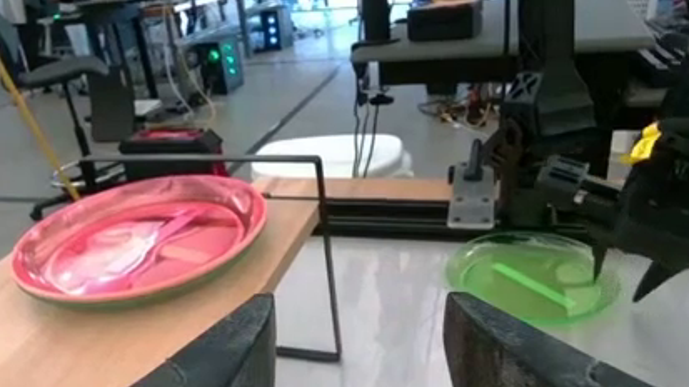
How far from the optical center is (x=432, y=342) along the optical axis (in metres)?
0.459

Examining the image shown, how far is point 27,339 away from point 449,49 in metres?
0.775

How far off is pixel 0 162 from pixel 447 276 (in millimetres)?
3888

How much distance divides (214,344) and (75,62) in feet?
9.880

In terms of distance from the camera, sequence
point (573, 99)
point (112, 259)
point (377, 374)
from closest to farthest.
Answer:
point (112, 259) → point (377, 374) → point (573, 99)

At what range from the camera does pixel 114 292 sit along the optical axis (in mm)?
271

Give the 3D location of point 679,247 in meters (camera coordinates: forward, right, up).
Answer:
(0.381, 0.230, -0.038)

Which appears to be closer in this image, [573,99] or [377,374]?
[377,374]

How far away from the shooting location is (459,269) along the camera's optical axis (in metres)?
0.553

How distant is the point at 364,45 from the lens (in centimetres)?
95.5

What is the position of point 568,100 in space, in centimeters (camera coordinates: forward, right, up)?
(54.7, 21.7, 8.9)

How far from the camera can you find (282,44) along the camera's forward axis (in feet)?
17.334

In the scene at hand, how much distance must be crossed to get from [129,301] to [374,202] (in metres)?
0.431

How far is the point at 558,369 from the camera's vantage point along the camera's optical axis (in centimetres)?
7.2

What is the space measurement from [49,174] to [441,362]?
342.9 centimetres

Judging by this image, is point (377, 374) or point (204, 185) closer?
point (204, 185)

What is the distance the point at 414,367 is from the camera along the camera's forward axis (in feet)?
1.421

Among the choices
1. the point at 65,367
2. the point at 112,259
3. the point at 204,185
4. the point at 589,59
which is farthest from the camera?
the point at 589,59

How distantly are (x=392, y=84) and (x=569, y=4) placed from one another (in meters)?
0.437

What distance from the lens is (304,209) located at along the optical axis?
0.378 metres

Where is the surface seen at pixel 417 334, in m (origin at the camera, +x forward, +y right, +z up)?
(0.470, 0.063, -0.124)

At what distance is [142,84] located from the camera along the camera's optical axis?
4.063 meters
